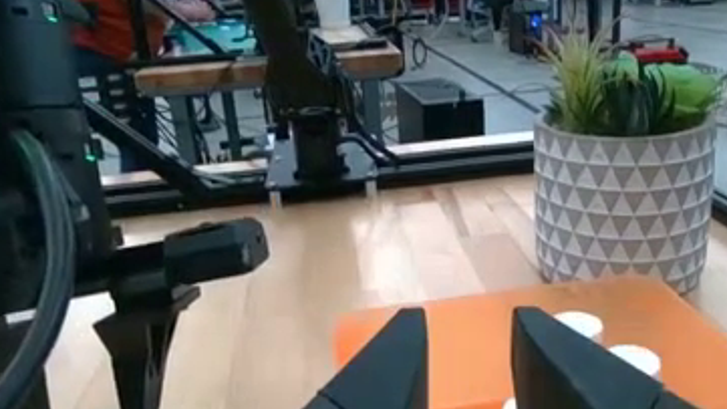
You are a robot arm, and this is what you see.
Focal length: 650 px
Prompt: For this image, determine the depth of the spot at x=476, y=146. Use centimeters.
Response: Approximately 83.9 centimeters.

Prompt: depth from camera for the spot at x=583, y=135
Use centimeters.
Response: 44.8 centimeters or so.

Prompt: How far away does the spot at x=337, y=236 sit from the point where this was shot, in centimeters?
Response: It's roughly 64.6 centimeters from the lens.

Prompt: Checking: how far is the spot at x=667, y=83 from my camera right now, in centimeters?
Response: Roughly 44.0 centimeters from the viewpoint.

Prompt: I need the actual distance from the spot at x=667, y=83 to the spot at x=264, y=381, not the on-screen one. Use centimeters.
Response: I'd say 33.7 centimeters.

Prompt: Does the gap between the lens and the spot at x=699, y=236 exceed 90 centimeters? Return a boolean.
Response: false

